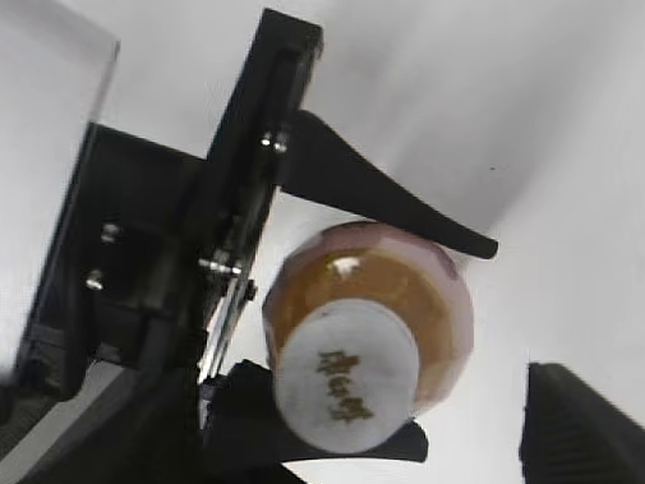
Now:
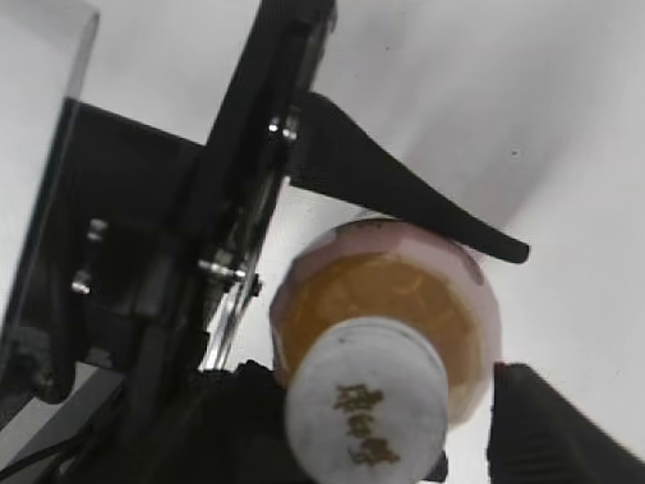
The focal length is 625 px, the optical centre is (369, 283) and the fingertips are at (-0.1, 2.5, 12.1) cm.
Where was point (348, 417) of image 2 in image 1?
[328, 379]
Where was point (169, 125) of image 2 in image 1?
[172, 143]
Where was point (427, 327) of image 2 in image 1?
[401, 309]
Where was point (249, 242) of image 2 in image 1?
[245, 246]
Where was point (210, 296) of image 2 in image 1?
[209, 297]
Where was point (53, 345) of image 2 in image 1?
[66, 341]
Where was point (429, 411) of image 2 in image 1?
[399, 372]
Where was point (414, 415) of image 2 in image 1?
[385, 376]
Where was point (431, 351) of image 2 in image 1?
[403, 327]
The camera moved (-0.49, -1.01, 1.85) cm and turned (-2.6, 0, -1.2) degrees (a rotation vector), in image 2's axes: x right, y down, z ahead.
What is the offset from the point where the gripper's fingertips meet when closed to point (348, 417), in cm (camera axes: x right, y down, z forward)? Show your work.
Match in image 1: (328, 379)
Lens distortion: small
Corrected for the turn = (328, 379) rotated by (2.6, 0, 1.2) degrees = (327, 349)
Disparity in y = 349 − 417 = -68 px
Pixels from centre = 349 − 283 = 66 px
Depth = (focal length × move down − pixels from centre × move ahead) ÷ disparity = (625 × (-1.01) − 66 × 1.85) ÷ (-68) = (-631.25 − 122.1) ÷ (-68) = -753.35 ÷ (-68) = 11.1 cm
Right of the camera = (x − centre x) × depth ÷ focal length = (348 − 369) × 11.1 ÷ 625 = -0.4 cm
Down from the camera = (y − centre y) × depth ÷ focal length = (417 − 283) × 11.1 ÷ 625 = 2.4 cm
Offset = (right, down, depth) − fingertips = (-0.4, 2.4, 11.1) − (-0.1, 2.5, 12.1) = (-0.3, -0.1, -1.0) cm
Between the fingers? yes
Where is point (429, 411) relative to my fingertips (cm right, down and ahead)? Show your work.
Match in image 1: (399, 372)
Lens distortion: small
Corrected for the turn = (399, 372) rotated by (2.6, 0, 1.2) degrees = (397, 344)
Disparity in y = 344 − 411 = -67 px
Pixels from centre = 344 − 283 = 61 px
Depth = (focal length × move down − pixels from centre × move ahead) ÷ disparity = (625 × (-1.01) − 61 × 1.85) ÷ (-67) = (-631.25 − 112.85) ÷ (-67) = -744.1 ÷ (-67) = 11.1 cm
Right of the camera = (x − centre x) × depth ÷ focal length = (429 − 369) × 11.1 ÷ 625 = 1.1 cm
Down from the camera = (y − centre y) × depth ÷ focal length = (411 − 283) × 11.1 ÷ 625 = 2.3 cm
Offset = (right, down, depth) − fingertips = (1.1, 2.3, 11.1) − (-0.1, 2.5, 12.1) = (1.2, -0.2, -1.0) cm
Between the fingers? yes
